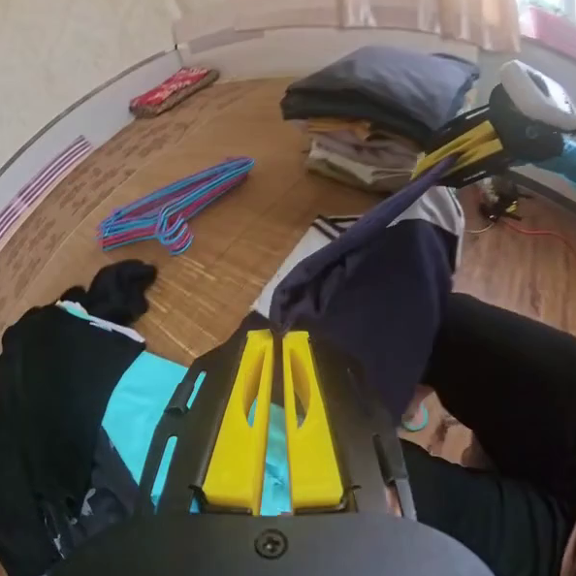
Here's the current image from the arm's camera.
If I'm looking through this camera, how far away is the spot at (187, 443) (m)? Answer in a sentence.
The camera sees the spot at (187, 443) at a depth of 0.065 metres.
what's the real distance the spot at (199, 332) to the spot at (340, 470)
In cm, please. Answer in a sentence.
The distance of the spot at (199, 332) from the spot at (340, 470) is about 44.8 centimetres.
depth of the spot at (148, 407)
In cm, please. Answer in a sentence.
Along the camera's viewing axis, the spot at (148, 407) is 34.7 centimetres out.
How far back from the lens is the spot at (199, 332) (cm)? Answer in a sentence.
The z-distance from the camera to the spot at (199, 332) is 47.2 centimetres.
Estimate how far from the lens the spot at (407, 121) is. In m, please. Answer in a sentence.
The spot at (407, 121) is at a depth of 0.420 metres.
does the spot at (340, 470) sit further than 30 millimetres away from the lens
yes
